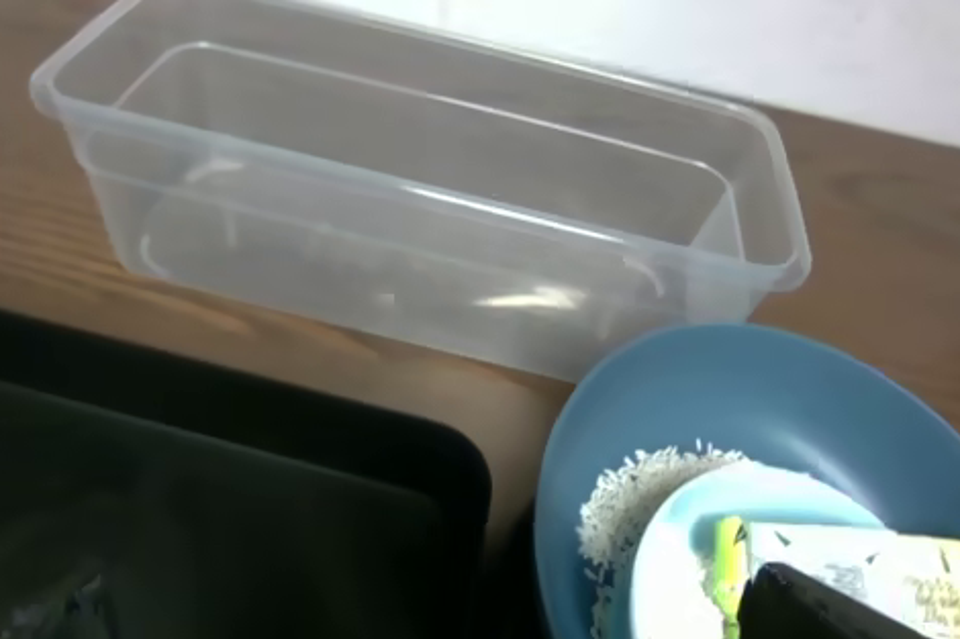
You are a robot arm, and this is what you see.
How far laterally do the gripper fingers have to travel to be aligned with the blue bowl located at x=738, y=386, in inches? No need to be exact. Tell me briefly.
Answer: It comes to 5 in to the right.
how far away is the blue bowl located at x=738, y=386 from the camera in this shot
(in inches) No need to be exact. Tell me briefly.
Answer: Close to 11 in.
